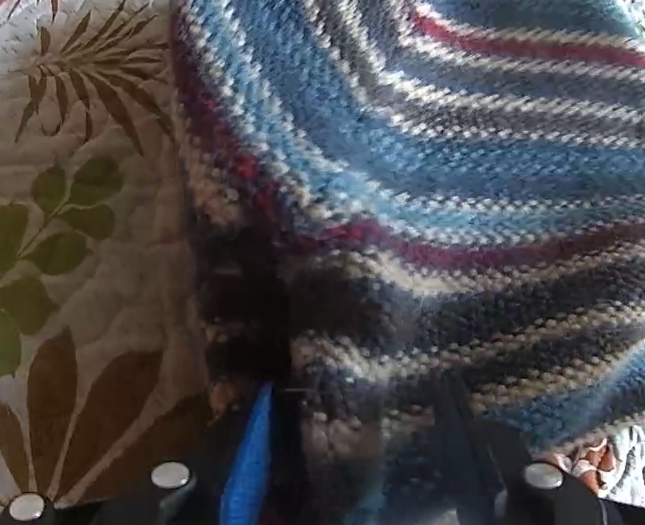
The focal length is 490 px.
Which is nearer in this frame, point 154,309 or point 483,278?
point 483,278

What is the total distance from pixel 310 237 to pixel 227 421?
4.3 cm

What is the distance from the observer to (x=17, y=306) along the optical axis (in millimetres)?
135

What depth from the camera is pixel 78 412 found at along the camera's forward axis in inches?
5.10

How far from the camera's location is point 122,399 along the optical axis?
13.5cm

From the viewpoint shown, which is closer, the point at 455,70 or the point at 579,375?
the point at 579,375

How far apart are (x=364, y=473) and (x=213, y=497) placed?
0.138 ft

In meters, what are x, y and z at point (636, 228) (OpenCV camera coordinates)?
(0.101, -0.011, 0.134)

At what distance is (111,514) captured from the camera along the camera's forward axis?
0.07 metres

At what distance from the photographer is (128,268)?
5.95 inches

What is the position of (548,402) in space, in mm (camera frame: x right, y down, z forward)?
(59, 37, 116)

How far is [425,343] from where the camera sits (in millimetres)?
113

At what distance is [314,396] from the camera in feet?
0.34

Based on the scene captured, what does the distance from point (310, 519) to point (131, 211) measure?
4.48 inches

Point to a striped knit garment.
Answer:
(433, 125)

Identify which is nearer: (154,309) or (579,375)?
(579,375)

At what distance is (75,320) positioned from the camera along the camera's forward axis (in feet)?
0.46

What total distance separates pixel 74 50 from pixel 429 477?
206mm
